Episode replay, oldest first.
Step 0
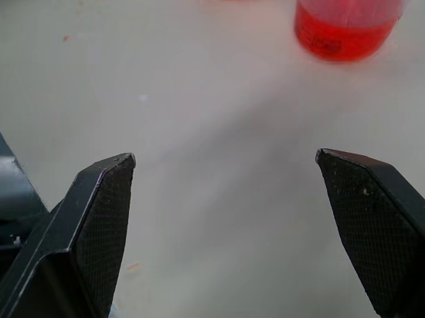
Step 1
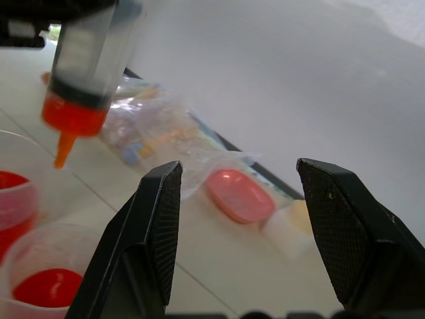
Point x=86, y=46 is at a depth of 177 mm.
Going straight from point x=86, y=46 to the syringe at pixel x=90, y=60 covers 10 mm.
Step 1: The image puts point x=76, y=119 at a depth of 207 mm.
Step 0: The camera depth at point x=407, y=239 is 64 mm.
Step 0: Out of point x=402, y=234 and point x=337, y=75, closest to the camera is point x=402, y=234.
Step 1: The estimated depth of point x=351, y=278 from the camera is 66 mm.
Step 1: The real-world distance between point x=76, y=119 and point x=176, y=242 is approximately 167 mm.
